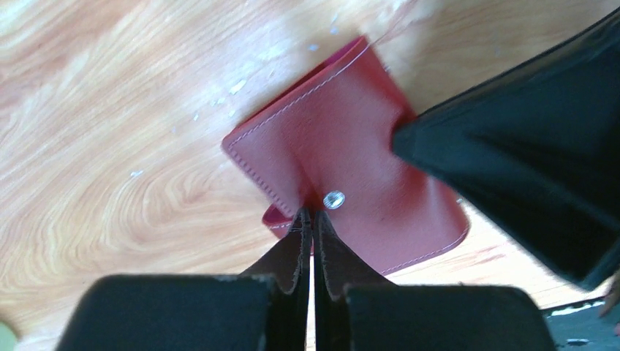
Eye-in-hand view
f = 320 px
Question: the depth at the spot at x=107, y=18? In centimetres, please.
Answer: Close to 13.1 cm.

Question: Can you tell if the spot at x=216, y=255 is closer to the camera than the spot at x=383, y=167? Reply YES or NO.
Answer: NO

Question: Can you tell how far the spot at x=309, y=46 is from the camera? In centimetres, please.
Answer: 13.1 cm from the camera.

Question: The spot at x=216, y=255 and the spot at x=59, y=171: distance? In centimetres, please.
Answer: It comes to 9.9 cm.

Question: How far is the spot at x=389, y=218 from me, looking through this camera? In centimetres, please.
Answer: That's 14.7 cm.

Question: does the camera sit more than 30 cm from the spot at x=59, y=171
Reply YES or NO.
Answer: NO

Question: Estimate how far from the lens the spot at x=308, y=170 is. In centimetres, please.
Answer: Looks like 14.0 cm.

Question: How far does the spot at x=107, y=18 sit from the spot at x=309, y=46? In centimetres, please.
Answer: Just about 8.6 cm.

